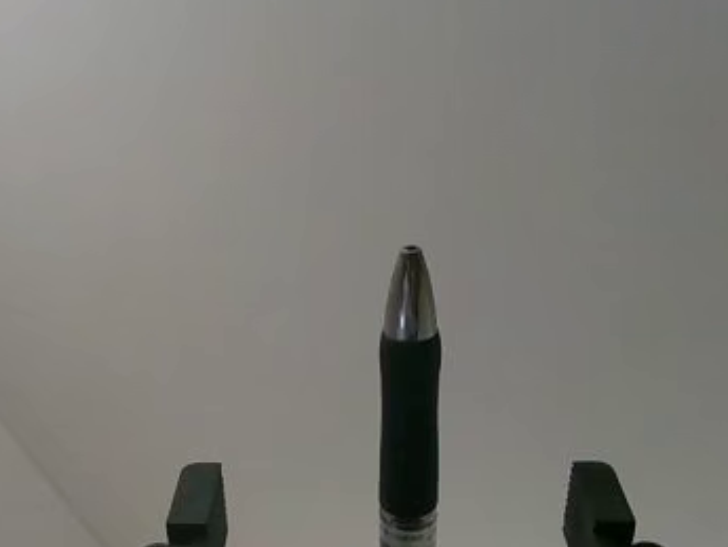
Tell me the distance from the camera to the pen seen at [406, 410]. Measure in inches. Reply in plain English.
The depth of the pen seen at [406, 410] is 6.1 inches.
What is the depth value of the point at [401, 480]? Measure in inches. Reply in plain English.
Measured from the camera, the point at [401, 480] is 6.3 inches away.
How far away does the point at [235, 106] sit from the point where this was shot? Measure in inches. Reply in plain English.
The depth of the point at [235, 106] is 19.1 inches.
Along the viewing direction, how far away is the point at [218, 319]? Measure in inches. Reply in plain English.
The point at [218, 319] lies at roughly 23.6 inches from the camera.
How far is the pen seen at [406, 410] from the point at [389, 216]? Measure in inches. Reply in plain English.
As the crow flies, the pen seen at [406, 410] to the point at [389, 216] is 12.5 inches.
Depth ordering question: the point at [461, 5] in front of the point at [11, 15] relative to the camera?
Yes
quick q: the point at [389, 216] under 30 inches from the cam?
Yes
